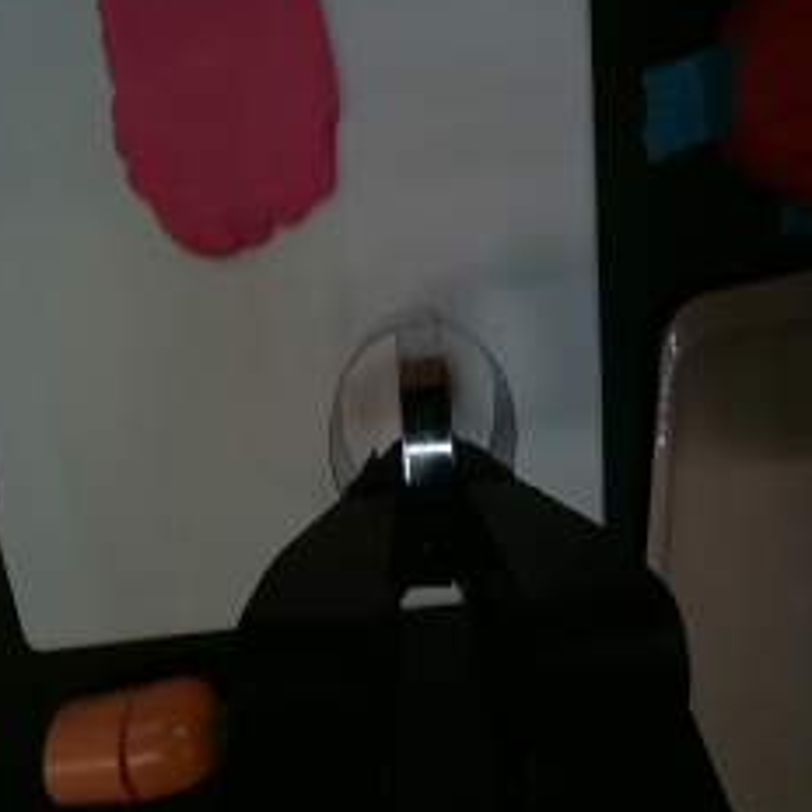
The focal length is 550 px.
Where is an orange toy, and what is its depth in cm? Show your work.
Pixel: (131, 740)
Edges: (44, 762), (215, 728)
Apparent size = sqrt((215 - 44)^2 + (762 - 728)^2) = 174 px
Actual size: about 7.8 cm
Depth = focal length * actual size / apparent size = 550 * 7.8 / 174 = 24.7 cm
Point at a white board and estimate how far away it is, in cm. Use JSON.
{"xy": [477, 166], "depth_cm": 20.5}
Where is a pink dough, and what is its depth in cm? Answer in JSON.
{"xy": [222, 103], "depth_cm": 20.3}
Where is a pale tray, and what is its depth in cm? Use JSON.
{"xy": [771, 446], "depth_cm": 22.6}
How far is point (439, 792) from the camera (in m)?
0.273
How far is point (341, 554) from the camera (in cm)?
8.8
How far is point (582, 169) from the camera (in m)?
0.202
